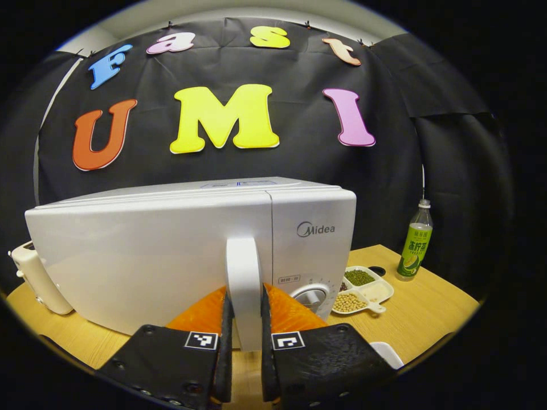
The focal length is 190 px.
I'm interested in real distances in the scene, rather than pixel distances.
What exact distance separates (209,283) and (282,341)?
0.267ft

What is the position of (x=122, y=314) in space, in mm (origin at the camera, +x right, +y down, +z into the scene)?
(-160, 138, 111)

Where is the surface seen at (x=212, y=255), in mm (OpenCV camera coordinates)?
(-42, 41, 120)

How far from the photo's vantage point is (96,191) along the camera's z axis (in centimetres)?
39.5

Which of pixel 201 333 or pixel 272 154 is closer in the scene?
pixel 201 333

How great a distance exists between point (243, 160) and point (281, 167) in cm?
12.2

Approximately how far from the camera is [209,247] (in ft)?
0.387

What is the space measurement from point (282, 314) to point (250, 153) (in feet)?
1.716

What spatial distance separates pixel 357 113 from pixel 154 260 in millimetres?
783

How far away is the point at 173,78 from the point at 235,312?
0.768 meters

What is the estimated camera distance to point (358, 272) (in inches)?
14.36

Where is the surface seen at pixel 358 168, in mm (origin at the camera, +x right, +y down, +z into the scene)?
(310, -147, 597)

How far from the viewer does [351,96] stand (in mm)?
572

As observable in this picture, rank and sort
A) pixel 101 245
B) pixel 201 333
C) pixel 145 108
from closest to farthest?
pixel 201 333
pixel 101 245
pixel 145 108

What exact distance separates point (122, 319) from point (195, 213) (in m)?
0.187

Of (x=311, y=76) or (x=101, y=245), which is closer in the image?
(x=101, y=245)

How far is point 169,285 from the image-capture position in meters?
0.117

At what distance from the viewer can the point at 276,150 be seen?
1.830 feet

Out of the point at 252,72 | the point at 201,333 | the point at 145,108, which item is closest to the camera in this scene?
the point at 201,333

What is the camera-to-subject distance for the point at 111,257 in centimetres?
10.2

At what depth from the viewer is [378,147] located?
0.590 metres

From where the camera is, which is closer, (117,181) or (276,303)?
(276,303)

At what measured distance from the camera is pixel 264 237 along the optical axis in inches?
4.89
